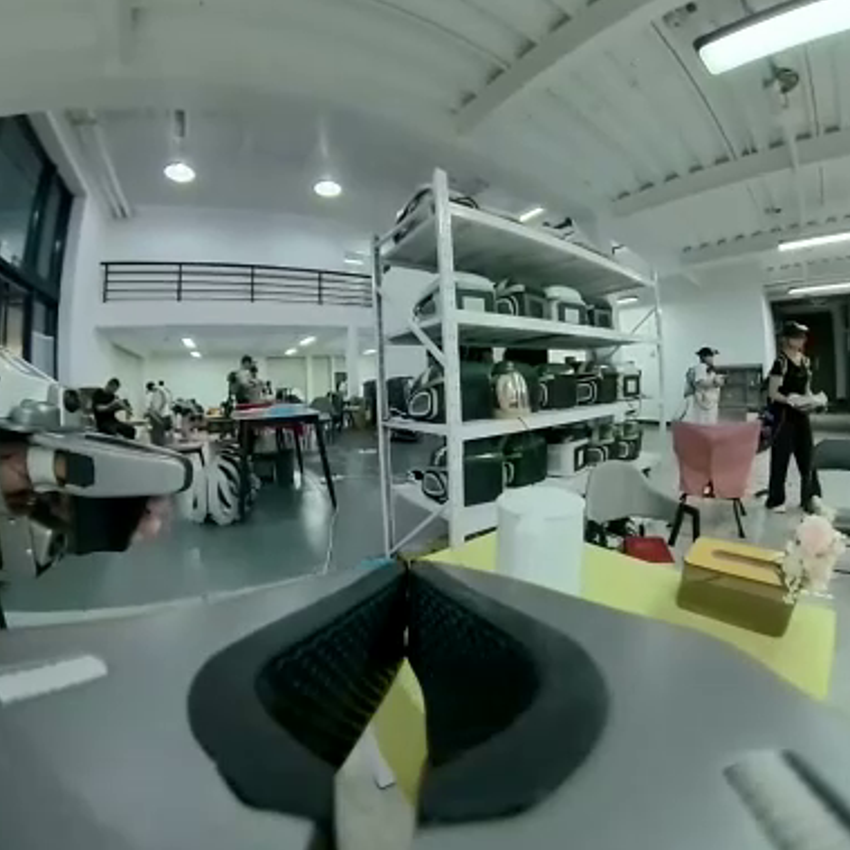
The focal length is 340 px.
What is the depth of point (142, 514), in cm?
20.1
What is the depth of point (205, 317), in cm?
608.9
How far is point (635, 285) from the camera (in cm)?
211.7
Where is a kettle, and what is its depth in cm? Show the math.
Position in the image: (512, 386)
Edge pixels: (509, 361), (513, 415)
Size in pixels = √((513 − 509)² + (415 − 361)²) = 54 px
Real size ≈ 23.6 cm
Depth = focal length × real size ÷ size in pixels = 340 × 23.6 ÷ 54 = 148.6 cm
